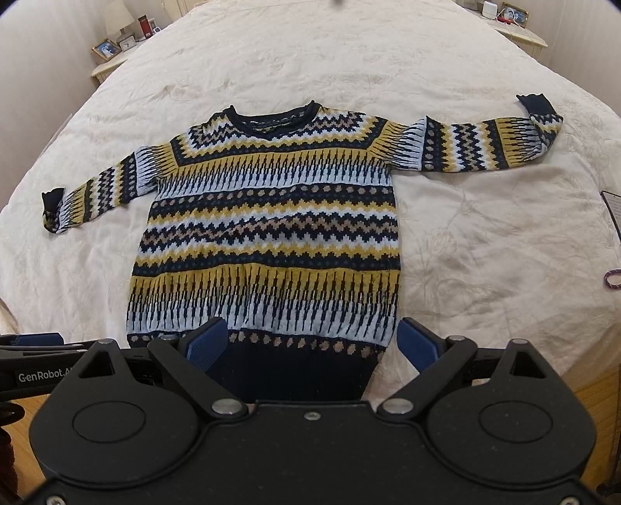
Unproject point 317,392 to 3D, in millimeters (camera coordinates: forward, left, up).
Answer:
(306, -2, -152)

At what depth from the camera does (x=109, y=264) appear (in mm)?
411

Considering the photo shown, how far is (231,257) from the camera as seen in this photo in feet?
1.268

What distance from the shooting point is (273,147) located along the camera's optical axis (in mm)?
492

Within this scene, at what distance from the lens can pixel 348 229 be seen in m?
0.387

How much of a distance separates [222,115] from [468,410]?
62.7cm

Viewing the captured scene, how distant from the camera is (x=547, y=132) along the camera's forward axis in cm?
34.3

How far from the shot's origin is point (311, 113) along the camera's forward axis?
0.519 meters

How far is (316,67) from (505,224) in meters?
0.583

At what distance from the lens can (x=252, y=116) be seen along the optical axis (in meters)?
0.547

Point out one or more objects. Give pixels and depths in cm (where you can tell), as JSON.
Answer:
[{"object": "bedspread", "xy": [484, 232], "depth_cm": 37.8}, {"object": "purple band", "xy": [613, 280]}, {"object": "nightstand", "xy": [109, 66], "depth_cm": 114.0}]

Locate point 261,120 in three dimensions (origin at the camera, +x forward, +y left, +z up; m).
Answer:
(0.541, 0.114, 0.288)

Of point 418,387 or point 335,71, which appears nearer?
point 418,387

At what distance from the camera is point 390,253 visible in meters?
0.363

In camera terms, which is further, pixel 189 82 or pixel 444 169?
pixel 189 82

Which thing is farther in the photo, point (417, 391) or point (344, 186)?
point (344, 186)

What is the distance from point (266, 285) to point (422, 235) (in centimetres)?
22.3

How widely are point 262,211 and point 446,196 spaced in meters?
0.288
